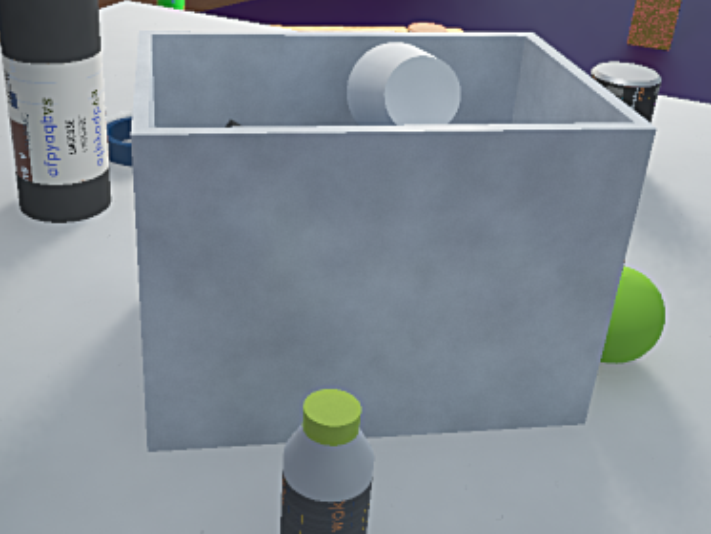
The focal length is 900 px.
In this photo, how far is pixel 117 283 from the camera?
2.467 ft

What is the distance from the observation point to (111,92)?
1153 millimetres

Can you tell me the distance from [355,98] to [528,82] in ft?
0.470

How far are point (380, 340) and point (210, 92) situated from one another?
0.235m

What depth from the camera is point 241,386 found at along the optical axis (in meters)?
0.566

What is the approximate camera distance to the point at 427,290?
556 millimetres

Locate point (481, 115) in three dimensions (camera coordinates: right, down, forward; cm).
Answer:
(10.0, -12.0, 71.4)

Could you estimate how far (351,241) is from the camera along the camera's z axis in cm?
52.8

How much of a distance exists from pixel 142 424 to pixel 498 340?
0.243 meters

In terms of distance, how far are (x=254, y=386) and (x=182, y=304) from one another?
3.04 inches

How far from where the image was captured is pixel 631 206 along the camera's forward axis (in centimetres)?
55.3

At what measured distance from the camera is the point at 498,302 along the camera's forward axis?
0.570 meters

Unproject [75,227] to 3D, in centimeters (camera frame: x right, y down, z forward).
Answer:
(-26.3, -3.7, 83.0)

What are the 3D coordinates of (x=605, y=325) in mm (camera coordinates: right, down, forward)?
(163, 38, 596)

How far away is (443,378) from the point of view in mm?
594

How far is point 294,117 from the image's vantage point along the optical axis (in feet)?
2.246
